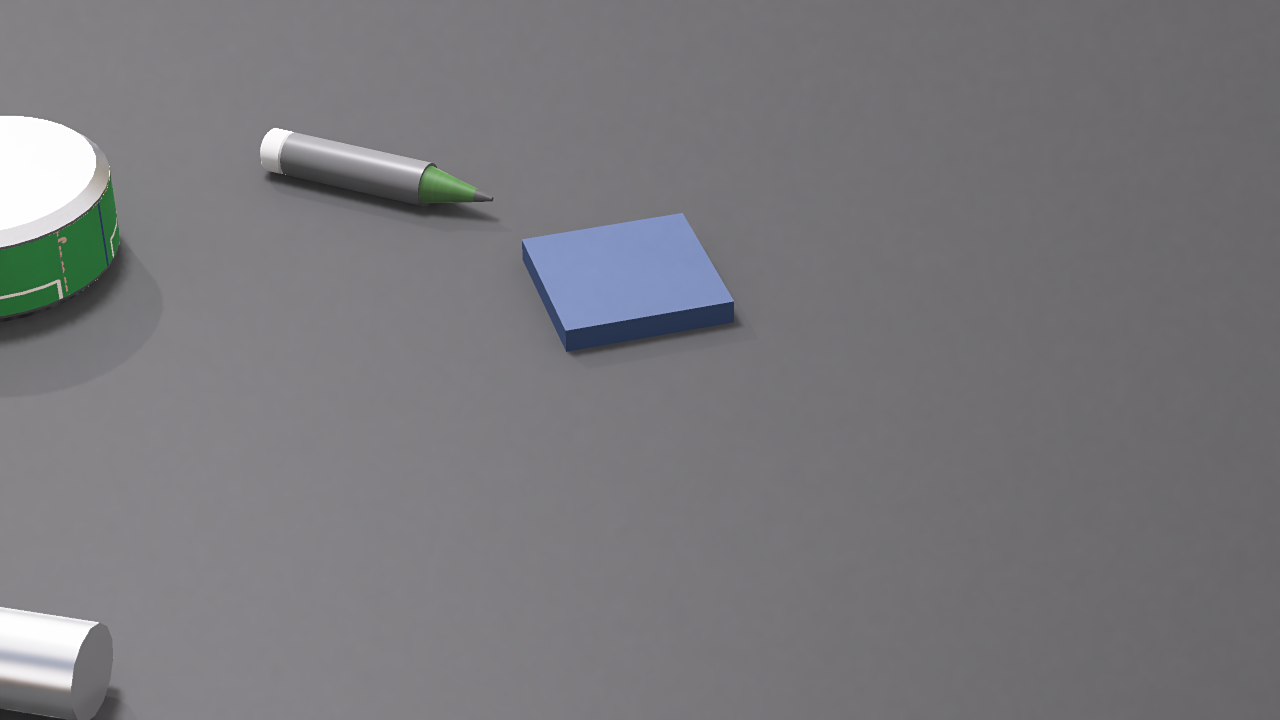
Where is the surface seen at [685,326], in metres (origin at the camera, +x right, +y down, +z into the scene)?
(0.015, -0.011, 0.835)

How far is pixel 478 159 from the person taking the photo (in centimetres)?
92.7

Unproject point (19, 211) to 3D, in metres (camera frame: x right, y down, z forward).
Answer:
(-0.203, -0.049, 0.834)

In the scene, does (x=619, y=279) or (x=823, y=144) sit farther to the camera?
(x=823, y=144)

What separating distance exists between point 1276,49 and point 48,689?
1.812 feet

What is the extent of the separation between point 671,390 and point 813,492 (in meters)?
0.067

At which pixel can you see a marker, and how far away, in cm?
(363, 170), 89.7 cm

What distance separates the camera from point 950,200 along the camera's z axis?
901mm

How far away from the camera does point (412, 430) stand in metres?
0.793

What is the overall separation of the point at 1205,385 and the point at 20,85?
1.515ft

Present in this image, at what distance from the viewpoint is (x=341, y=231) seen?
34.94 inches

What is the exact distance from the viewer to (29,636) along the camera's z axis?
26.62 inches

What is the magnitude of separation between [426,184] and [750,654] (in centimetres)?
25.6

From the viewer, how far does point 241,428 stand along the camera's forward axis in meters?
0.794

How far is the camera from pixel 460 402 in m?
0.805

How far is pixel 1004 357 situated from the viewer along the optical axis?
822 millimetres

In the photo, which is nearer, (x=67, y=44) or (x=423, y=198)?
(x=423, y=198)

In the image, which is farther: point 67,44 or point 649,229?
point 67,44
